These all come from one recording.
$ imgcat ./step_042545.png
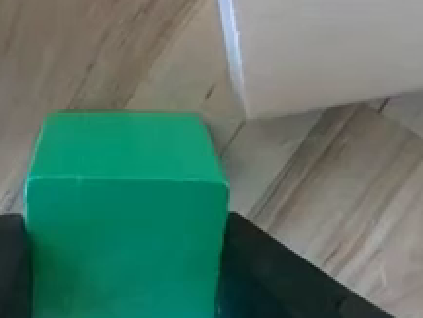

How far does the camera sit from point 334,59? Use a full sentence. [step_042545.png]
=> The camera is separated from point 334,59 by 114 millimeters.
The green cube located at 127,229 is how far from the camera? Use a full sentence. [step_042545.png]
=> The estimated depth of the green cube located at 127,229 from the camera is 94 millimeters.
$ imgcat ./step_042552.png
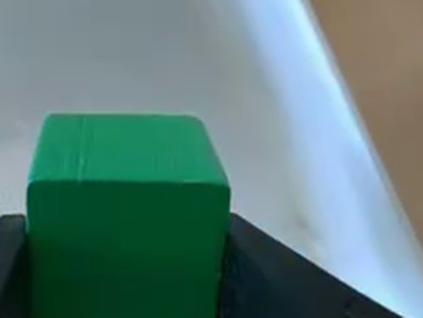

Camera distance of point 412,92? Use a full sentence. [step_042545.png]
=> The depth of point 412,92 is 126 millimeters.
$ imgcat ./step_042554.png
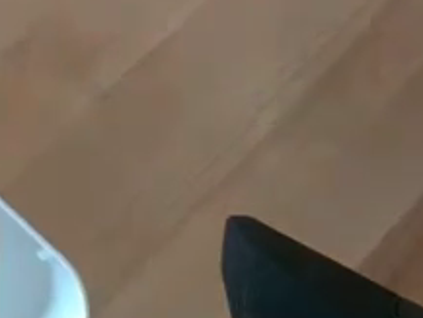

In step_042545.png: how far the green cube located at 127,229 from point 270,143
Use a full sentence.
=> Taking depth into account, the green cube located at 127,229 and point 270,143 are 42 millimeters apart.
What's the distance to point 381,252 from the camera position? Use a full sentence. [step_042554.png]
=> Along the camera's viewing axis, point 381,252 is 318 millimeters out.
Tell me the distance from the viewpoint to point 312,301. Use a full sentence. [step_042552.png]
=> In camera coordinates, point 312,301 has a depth of 79 millimeters.
